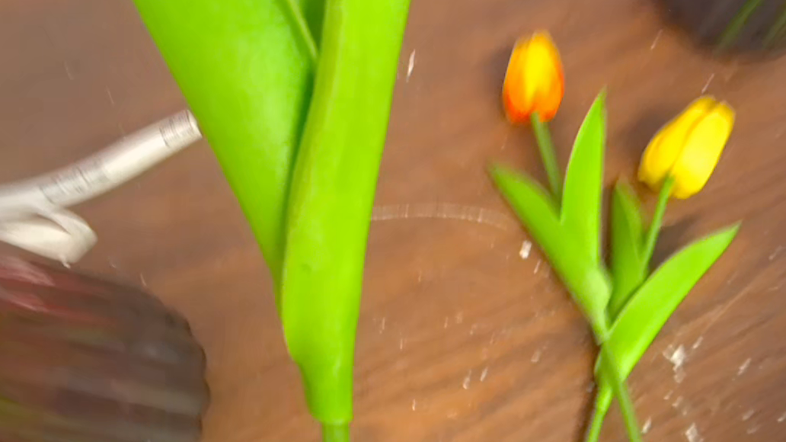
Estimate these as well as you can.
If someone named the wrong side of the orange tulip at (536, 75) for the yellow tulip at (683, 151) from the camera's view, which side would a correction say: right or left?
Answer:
Right.
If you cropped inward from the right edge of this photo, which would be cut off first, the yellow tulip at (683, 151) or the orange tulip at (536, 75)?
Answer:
The yellow tulip.
